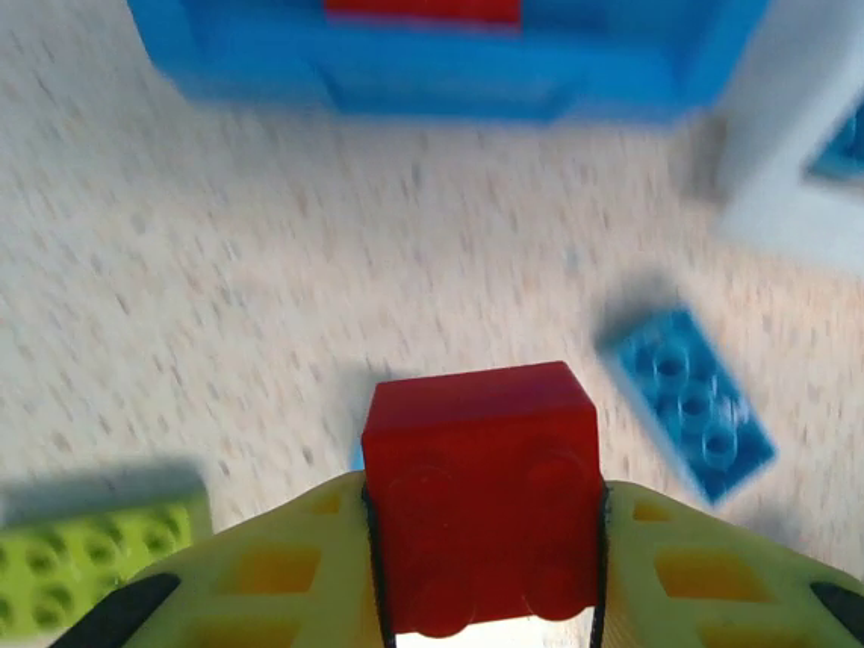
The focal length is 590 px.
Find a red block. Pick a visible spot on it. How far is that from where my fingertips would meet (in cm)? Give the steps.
Where the fingertips would meet: at (492, 515), depth: about 9.3 cm
Red block: at (486, 488), depth: about 7.8 cm
Ahead = object depth - fingertip depth = 7.8 - 9.3 = -1.5 cm
Right of the fingertips: about -0.1 cm
Down from the fingertips: about -0.9 cm
Straight-line distance = sqrt(ahead^2 + right^2 + down^2) = sqrt((-1.5)^2 + (-0.1)^2 + (-0.9)^2) = 1.8 cm
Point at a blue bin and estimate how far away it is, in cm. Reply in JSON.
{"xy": [637, 23], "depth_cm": 19.1}
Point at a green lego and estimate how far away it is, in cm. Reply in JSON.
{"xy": [62, 565], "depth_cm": 17.3}
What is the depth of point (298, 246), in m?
0.204
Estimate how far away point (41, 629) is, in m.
0.171
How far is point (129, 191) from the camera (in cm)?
19.6
